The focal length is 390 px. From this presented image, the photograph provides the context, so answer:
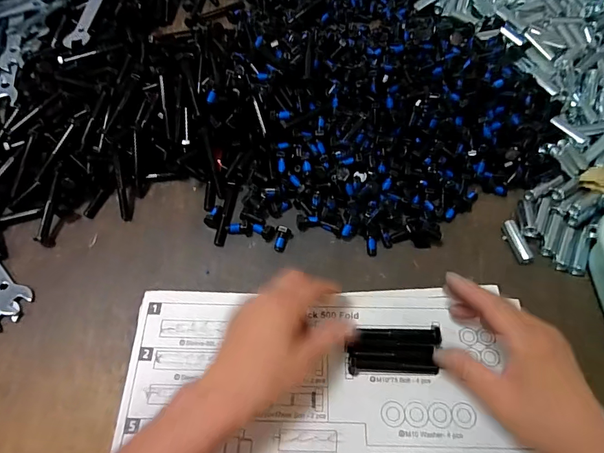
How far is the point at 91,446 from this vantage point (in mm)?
349

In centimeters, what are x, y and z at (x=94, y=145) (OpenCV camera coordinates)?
(-24.2, -9.4, 45.6)

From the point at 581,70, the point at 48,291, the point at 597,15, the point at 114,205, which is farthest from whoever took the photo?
the point at 597,15

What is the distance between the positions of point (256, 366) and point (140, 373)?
0.14 meters

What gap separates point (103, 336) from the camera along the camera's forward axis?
1.298 ft

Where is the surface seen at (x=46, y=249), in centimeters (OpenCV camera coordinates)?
(-28.7, 2.6, 43.7)

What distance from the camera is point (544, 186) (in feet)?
1.54

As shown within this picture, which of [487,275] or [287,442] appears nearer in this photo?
[287,442]

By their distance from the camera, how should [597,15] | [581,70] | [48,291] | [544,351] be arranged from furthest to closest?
[597,15], [581,70], [48,291], [544,351]

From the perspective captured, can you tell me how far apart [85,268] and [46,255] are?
0.05 meters

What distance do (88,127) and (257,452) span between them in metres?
0.40

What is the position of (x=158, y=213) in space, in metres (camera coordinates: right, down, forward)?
(-0.170, -0.016, 0.461)

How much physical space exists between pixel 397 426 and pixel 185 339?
8.16 inches

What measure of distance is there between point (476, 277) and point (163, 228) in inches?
13.93

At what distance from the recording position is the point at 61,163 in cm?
44.9

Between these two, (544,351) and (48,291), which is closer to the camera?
(544,351)

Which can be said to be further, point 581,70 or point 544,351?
point 581,70

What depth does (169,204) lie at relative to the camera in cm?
46.6

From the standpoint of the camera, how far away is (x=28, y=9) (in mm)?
577

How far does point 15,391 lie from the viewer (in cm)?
37.1

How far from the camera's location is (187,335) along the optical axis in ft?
1.23

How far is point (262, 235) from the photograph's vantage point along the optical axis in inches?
17.15

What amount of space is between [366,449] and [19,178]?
0.47 m
